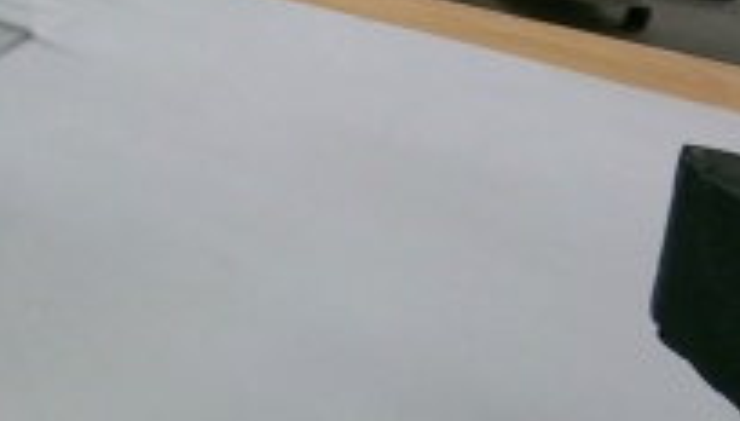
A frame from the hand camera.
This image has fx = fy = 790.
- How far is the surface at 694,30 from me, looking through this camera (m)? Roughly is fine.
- around 1.97 metres
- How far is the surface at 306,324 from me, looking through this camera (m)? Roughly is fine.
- around 0.28 metres
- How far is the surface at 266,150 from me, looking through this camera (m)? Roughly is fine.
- around 0.35 metres
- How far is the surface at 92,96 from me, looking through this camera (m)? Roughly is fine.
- around 0.38 metres
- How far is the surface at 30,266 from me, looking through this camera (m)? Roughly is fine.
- around 0.28 metres
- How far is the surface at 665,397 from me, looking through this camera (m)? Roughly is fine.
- around 0.27 metres
